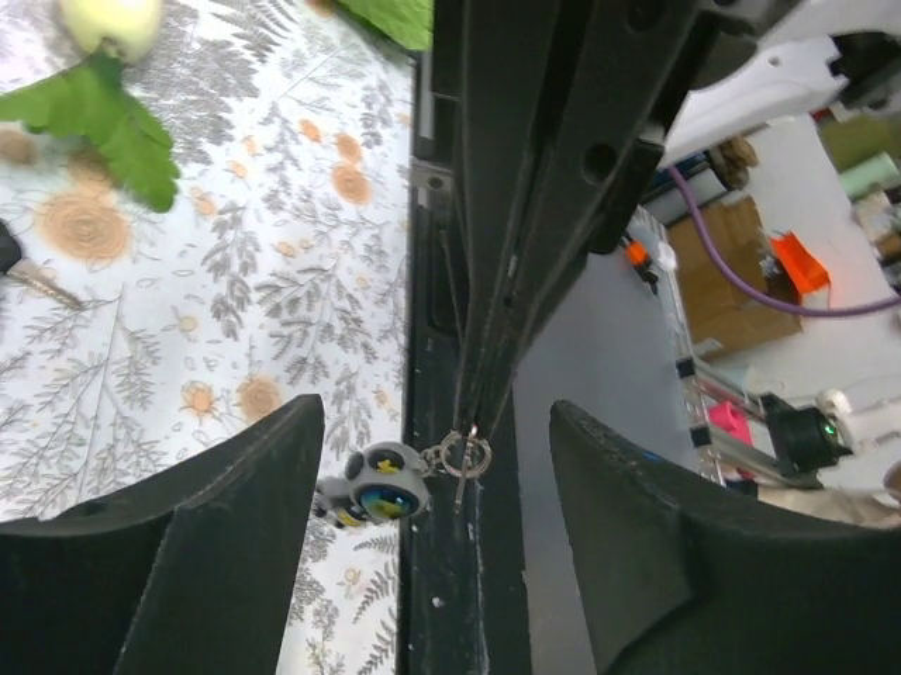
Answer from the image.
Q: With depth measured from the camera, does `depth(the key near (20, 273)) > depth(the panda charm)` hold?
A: Yes
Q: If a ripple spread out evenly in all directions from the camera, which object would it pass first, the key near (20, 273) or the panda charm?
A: The panda charm
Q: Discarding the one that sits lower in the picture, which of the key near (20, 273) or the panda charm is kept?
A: The key
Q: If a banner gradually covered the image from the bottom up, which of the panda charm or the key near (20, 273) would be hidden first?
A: The panda charm
